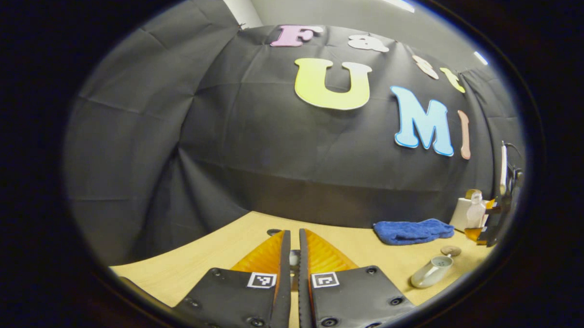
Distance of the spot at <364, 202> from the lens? about 55.5 centimeters
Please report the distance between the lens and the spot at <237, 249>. about 30.4 centimeters
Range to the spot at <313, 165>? about 58.8 centimeters
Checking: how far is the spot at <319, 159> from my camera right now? about 58.7 centimeters
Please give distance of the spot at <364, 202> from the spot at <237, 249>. about 49.4 centimeters
